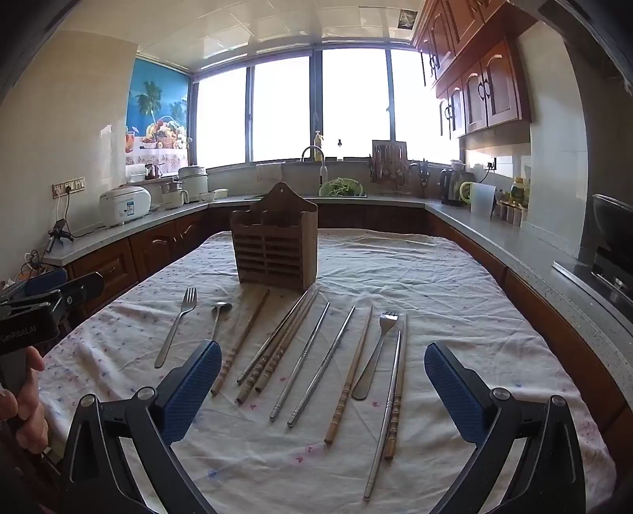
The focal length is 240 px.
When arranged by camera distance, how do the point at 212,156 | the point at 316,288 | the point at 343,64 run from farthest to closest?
1. the point at 212,156
2. the point at 343,64
3. the point at 316,288

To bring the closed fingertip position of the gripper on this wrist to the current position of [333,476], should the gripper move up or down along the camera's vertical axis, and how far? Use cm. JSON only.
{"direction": "down", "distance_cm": 11.9}

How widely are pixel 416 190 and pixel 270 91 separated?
1.638 m

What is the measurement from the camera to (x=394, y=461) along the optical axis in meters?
0.144

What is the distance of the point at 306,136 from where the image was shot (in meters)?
1.945

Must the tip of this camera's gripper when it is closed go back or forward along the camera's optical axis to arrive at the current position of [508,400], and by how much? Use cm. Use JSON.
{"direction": "back", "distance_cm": 7.5}

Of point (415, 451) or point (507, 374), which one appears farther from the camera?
point (507, 374)

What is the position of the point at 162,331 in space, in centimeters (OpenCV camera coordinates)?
(-23.9, 8.9, 30.1)

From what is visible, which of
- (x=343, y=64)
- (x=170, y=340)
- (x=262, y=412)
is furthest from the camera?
(x=343, y=64)

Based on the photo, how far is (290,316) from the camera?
0.351 metres

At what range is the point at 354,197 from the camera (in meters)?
1.395

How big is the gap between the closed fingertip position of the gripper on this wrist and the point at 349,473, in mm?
120

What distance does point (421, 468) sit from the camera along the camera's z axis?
0.132 metres

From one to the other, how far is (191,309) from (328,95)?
2174 mm

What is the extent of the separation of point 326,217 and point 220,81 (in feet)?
6.616

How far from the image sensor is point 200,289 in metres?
0.431

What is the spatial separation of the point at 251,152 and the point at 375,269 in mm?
2079

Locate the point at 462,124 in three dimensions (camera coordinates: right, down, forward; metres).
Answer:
(0.875, -0.914, 1.120)

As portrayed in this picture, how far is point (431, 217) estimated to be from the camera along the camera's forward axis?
3.859 ft

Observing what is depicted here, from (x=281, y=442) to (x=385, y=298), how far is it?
0.941 ft

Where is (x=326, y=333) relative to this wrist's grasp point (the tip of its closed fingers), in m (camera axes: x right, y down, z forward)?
(0.005, 0.045, 0.184)

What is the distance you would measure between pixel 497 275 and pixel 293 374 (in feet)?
1.868

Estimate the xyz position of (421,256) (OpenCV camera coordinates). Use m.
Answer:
(0.255, -0.040, 0.585)

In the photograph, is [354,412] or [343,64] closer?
[354,412]

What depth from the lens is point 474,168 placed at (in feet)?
5.201

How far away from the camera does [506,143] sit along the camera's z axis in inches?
39.62

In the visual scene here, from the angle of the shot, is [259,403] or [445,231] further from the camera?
[445,231]
